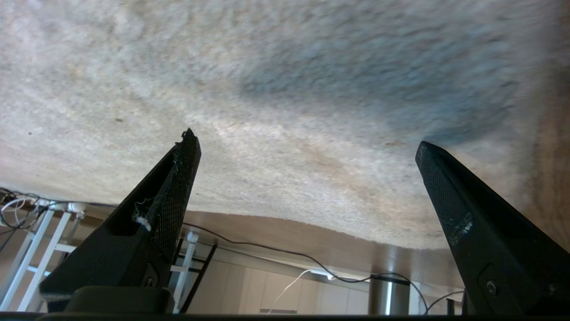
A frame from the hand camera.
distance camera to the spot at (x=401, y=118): 11.2 cm
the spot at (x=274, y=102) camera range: 12.7 cm
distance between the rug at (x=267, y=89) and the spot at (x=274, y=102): 0.8 cm
